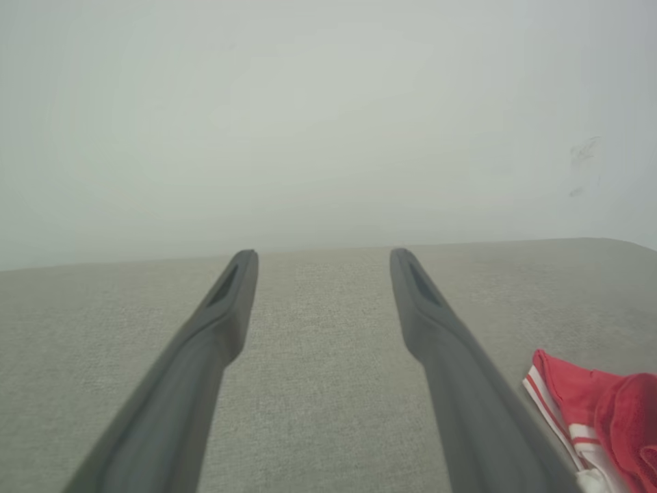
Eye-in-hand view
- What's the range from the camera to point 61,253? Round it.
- 23 inches.
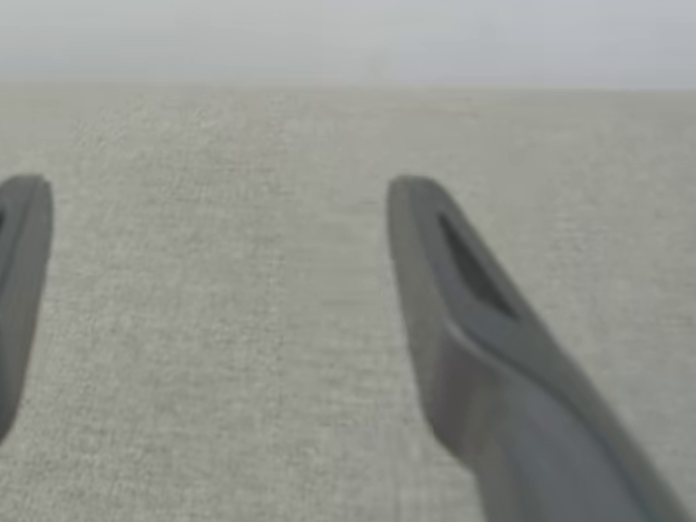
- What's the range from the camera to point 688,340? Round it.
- 12 inches.
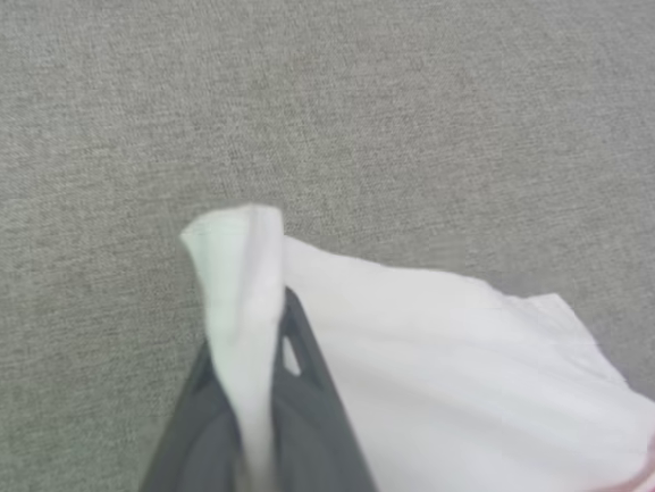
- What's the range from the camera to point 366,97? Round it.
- 8 inches.
